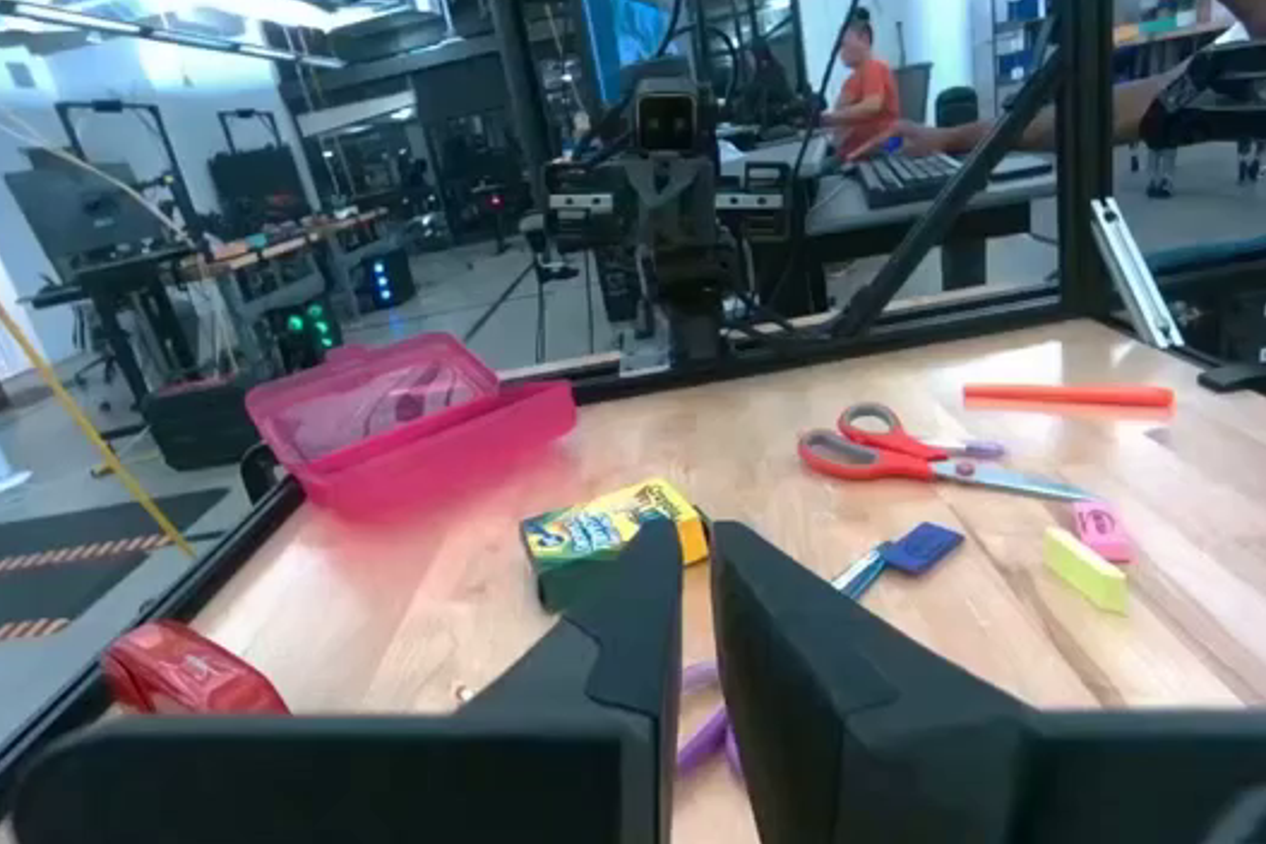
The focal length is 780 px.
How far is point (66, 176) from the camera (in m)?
3.660
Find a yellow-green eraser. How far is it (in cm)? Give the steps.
Location: (1082, 568)
Edges: (1045, 542), (1128, 602)
Size in pixels = √((1128 − 1045)² + (602 − 542)²) = 102 px
Physical size ≈ 4.7 cm
Depth = focal length × physical size ÷ size in pixels = 780 × 4.7 ÷ 102 = 35.9 cm
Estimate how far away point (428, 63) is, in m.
4.608
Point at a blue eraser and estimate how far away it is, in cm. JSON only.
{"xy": [921, 549], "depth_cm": 39.8}
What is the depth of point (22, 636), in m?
2.368
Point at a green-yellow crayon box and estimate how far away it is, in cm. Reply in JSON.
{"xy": [575, 537], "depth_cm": 44.4}
